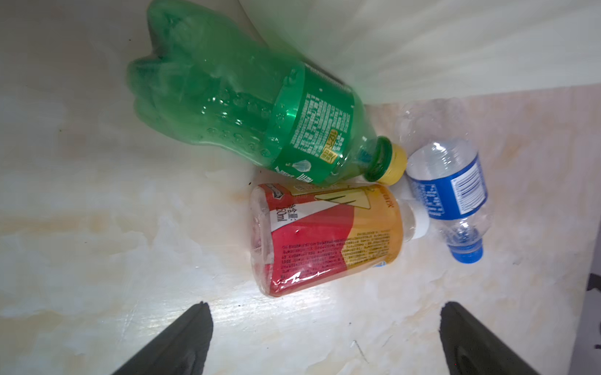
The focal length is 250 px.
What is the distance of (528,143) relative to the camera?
28.8 cm

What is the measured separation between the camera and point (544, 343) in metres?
0.38

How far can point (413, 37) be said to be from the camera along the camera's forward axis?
3.11 inches

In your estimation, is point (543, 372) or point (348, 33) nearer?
point (348, 33)

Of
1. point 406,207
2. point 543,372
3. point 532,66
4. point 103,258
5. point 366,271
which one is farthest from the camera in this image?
point 543,372

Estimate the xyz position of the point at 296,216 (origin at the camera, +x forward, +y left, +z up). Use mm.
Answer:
(133, 1, -14)

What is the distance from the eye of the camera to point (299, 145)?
124 millimetres

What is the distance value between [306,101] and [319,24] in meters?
0.03

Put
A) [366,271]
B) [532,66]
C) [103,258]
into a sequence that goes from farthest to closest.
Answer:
[366,271]
[103,258]
[532,66]

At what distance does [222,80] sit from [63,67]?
9.1 cm

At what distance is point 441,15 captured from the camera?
6.5 centimetres

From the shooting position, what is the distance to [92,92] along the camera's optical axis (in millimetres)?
141

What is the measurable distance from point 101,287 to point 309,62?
17.4 centimetres

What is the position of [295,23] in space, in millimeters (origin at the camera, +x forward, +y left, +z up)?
(118, 2, 75)

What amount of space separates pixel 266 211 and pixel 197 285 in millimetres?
83

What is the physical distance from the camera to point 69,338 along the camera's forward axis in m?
0.16

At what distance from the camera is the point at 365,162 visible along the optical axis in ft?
0.52

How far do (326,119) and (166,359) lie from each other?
0.10 m

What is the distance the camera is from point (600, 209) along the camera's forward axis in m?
0.40

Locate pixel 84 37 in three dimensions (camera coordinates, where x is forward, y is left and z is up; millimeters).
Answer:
(136, 111, 73)

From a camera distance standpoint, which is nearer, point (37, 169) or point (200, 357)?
point (200, 357)

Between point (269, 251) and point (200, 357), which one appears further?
point (269, 251)

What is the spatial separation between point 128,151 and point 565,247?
58.5 cm
